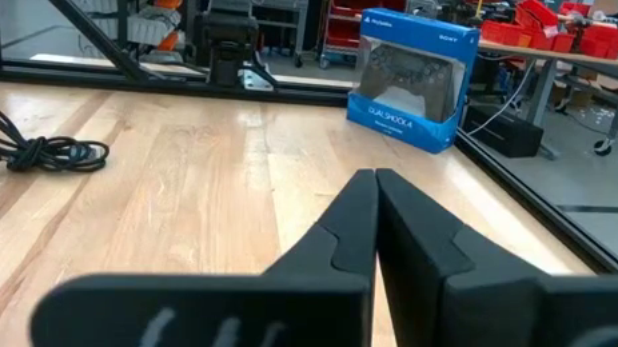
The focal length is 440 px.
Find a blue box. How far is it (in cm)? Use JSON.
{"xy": [418, 50], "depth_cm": 60.1}
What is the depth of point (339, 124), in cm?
67.3
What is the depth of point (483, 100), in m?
3.19
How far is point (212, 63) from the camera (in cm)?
70.9
